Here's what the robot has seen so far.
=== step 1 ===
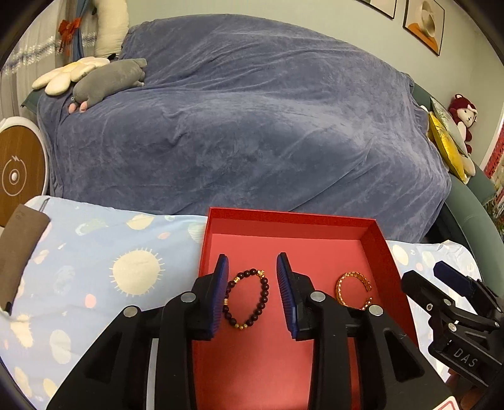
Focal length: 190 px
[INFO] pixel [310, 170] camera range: 65 cm.
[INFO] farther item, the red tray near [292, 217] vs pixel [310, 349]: The red tray near [292, 217].
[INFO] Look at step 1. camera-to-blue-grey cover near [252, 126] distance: 59 cm.
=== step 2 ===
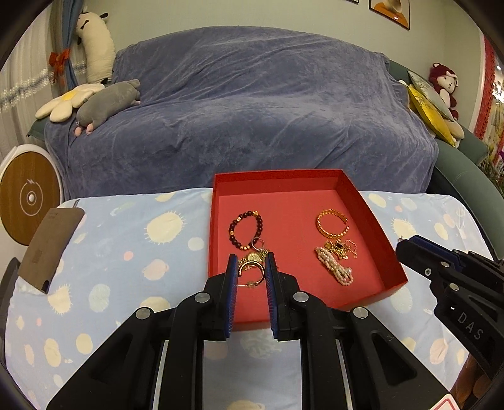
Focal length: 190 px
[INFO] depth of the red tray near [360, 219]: 29 cm.
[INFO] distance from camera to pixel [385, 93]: 90 cm.
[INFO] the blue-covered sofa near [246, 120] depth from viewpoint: 69 cm.
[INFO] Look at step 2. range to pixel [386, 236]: 23 cm.
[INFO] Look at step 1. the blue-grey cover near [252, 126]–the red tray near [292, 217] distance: 45 cm.
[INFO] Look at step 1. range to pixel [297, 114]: 65 cm.
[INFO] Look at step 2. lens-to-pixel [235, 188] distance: 35 cm.
